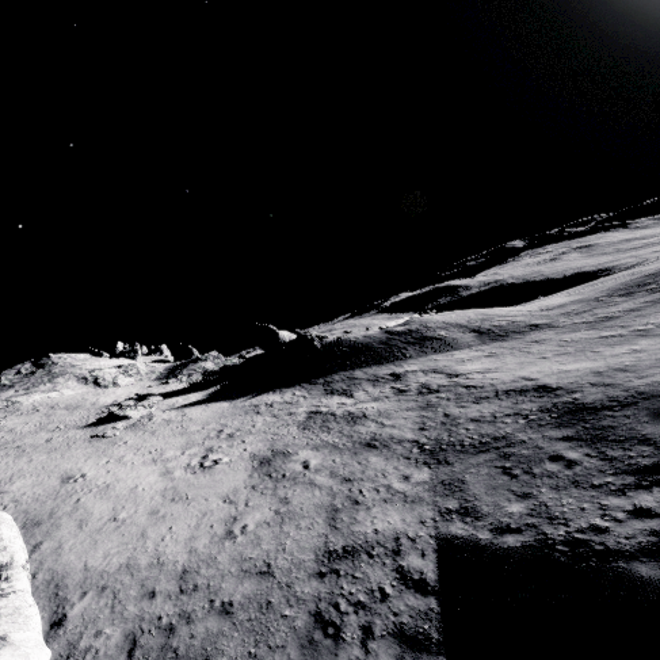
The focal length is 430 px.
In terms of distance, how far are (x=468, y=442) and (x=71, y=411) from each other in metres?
29.9

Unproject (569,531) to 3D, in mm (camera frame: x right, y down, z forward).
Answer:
(4323, 3607, 8090)

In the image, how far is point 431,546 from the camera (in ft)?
31.8

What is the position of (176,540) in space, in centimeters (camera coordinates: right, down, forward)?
(-428, 584, 1279)

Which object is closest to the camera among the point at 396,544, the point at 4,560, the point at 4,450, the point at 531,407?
the point at 396,544

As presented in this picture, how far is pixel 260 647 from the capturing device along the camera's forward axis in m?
8.44

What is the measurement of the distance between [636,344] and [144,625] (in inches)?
762

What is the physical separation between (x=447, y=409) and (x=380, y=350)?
14.3 meters

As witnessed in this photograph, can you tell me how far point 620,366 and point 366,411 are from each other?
35.4 ft

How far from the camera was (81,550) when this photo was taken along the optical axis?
13.2m

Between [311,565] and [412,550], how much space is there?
2301 mm

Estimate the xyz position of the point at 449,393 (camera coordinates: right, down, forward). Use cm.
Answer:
(556, 291, 2043)

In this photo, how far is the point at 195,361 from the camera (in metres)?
45.9

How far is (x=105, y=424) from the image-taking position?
92.2ft

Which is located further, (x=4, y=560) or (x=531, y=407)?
(x=531, y=407)

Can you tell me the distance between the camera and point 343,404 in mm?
24107

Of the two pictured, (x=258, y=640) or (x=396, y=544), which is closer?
(x=258, y=640)

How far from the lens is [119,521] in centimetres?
1470

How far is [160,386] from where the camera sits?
3982 cm

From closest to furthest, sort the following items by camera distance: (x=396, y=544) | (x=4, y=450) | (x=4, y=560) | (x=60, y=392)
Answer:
(x=396, y=544), (x=4, y=560), (x=4, y=450), (x=60, y=392)

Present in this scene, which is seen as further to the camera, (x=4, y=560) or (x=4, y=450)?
(x=4, y=450)

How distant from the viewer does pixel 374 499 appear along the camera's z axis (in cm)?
1227

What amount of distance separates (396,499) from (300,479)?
13.3 feet
